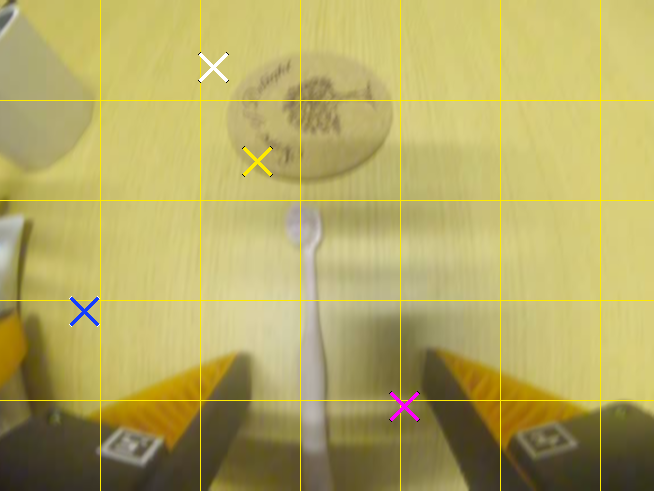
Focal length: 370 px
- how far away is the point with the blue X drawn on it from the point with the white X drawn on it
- 19.7 cm
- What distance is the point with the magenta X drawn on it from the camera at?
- 16.2 cm
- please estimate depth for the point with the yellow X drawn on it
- 19.4 cm
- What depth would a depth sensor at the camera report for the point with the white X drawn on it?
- 22.0 cm
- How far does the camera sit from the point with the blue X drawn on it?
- 17.9 cm
